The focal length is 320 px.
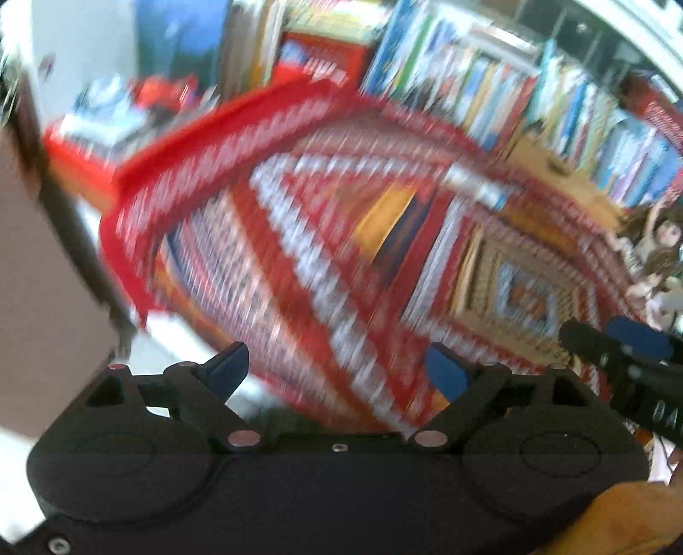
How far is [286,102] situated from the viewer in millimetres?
531

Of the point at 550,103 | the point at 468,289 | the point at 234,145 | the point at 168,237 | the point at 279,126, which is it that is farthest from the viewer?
the point at 550,103

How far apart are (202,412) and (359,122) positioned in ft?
2.042

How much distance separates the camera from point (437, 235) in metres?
0.424

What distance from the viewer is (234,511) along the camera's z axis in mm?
39

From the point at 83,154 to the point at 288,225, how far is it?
13.10 inches

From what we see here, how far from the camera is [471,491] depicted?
0.042 m

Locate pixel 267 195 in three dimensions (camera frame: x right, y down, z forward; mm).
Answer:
(-94, -97, 402)

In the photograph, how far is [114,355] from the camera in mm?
778

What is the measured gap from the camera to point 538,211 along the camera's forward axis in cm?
56.2

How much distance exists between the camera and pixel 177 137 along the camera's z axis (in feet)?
1.243

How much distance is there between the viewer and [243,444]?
0.057 meters

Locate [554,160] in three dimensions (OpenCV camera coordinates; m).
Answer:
(0.502, -0.255, 0.591)

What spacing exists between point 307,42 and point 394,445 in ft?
2.614

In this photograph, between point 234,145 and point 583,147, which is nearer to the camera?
point 234,145

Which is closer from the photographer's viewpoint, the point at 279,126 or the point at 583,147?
the point at 279,126

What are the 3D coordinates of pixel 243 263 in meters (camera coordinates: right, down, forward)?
(-0.102, -0.007, 0.329)

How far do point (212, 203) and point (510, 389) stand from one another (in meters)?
0.375

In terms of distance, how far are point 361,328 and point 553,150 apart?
2.242 ft

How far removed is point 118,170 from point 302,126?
12.63 inches

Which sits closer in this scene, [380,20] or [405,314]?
[405,314]

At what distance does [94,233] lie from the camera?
0.509m

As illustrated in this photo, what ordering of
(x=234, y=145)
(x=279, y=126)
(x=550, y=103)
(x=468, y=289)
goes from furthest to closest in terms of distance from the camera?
1. (x=550, y=103)
2. (x=279, y=126)
3. (x=234, y=145)
4. (x=468, y=289)
